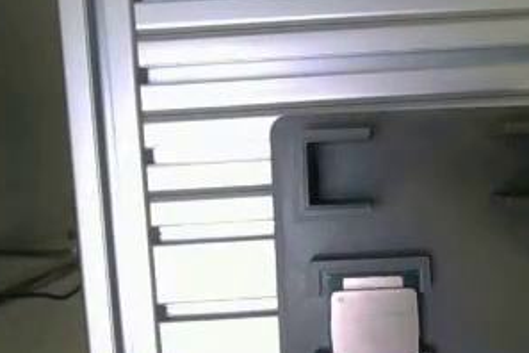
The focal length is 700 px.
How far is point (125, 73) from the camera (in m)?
0.338
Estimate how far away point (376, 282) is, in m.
0.331
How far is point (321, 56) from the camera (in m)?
0.340
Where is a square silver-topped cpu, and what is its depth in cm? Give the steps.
Location: (373, 321)
Edge pixels: (332, 331), (419, 331)
Size in pixels = 419 - 332 = 87 px
True size ≈ 4.1 cm
Depth = focal length · true size / size in pixels = 700 · 4.1 / 87 = 33.0 cm
